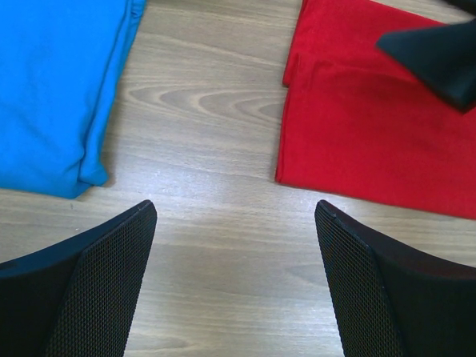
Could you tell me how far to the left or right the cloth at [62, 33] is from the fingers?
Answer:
left 14.9 centimeters
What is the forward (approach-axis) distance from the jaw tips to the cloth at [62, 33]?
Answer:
about 17.4 centimeters
